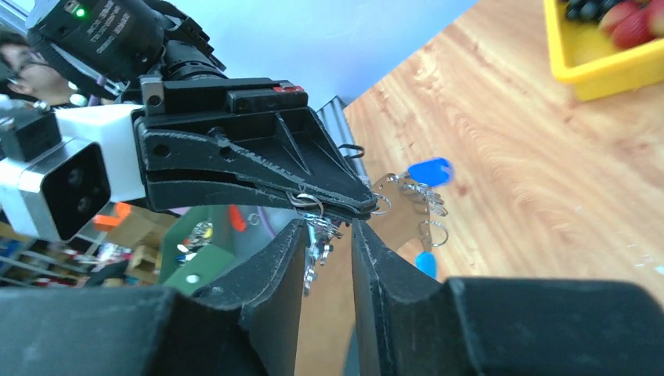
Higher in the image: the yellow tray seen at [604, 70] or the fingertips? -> The yellow tray seen at [604, 70] is higher in the image.
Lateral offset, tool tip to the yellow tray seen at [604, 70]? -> Just about 28.0 cm to the right.
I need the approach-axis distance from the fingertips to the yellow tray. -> About 21.9 cm, forward only.
